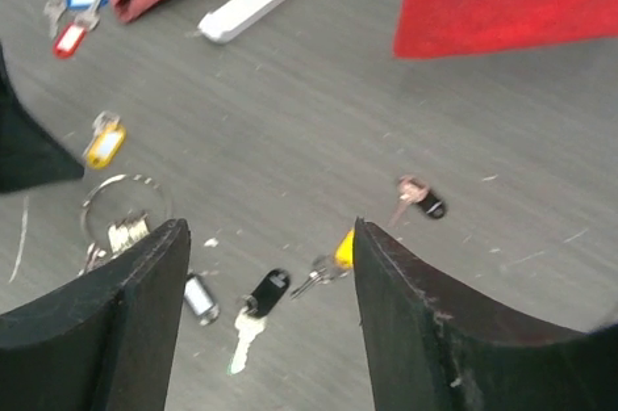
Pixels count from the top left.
**Lateral shift needed to align the end effector with the black key tag located at <267, 294>?**
Left: 0.6 cm

**How far ahead, along the approach direction, is the black key tag located at <267, 294> from the gripper fingers?
(1) 12.1 cm (2) 7.5 cm (3) 19.6 cm**
1

